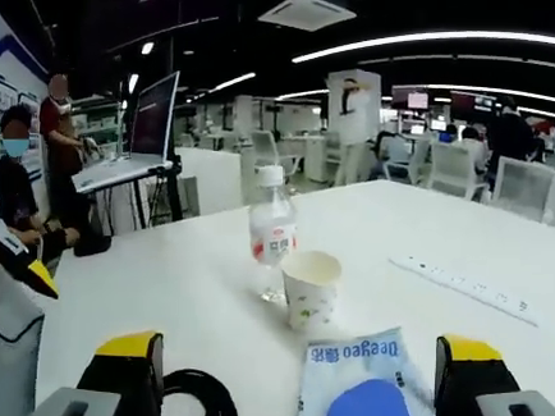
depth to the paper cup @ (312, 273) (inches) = 11.6
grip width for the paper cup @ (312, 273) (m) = 0.055
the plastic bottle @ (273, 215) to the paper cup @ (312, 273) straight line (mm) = 83
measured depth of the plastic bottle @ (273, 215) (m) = 0.320
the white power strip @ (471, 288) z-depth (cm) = 35.7
